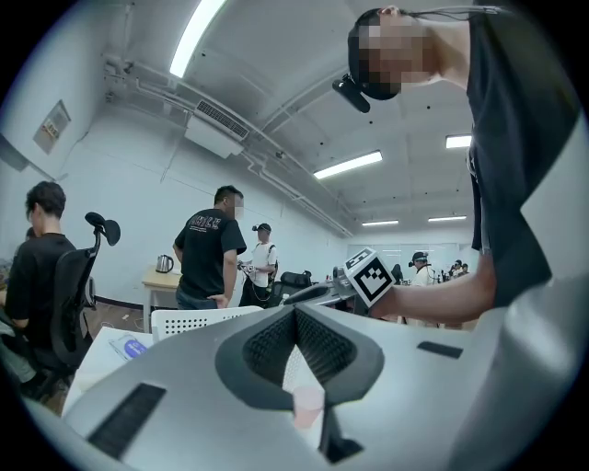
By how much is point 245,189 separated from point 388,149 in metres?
3.312

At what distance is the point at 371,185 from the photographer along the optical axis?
12.662 feet

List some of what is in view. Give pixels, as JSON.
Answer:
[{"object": "pink cup", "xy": [306, 405]}]

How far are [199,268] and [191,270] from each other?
6.3 centimetres

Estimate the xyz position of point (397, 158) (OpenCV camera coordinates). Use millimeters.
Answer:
(2415, -1838, 2588)

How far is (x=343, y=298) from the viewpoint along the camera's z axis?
0.195 metres

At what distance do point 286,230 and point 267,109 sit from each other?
2759 millimetres

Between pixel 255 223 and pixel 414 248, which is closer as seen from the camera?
pixel 255 223

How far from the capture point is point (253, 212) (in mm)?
3039

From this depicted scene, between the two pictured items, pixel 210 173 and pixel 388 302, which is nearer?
pixel 388 302

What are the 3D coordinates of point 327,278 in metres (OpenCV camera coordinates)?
(1.268, 1.642, 5.221)

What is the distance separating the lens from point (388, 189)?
3.860 metres

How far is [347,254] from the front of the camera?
5967 millimetres

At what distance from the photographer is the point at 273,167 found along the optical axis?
2999 millimetres

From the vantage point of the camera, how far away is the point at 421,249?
416.6cm

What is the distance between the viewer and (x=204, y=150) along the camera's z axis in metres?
2.182

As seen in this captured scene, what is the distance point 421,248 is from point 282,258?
16.929 ft

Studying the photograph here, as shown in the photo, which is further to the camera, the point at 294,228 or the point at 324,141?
the point at 294,228
